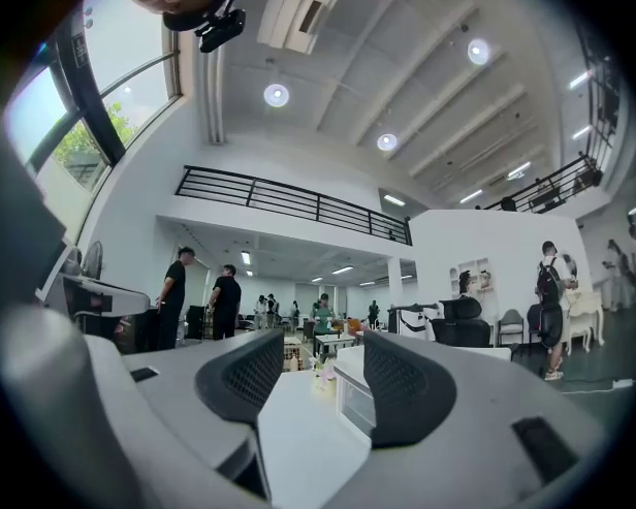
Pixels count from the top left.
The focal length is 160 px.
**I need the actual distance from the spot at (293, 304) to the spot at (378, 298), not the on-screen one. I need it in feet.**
14.4 feet

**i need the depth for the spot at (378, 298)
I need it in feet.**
25.2 feet

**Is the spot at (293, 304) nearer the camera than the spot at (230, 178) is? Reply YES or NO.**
NO

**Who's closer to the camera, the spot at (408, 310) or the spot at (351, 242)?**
The spot at (408, 310)

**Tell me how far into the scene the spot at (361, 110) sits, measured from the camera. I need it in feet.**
11.8 feet

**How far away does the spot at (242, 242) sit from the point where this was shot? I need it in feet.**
13.1 feet

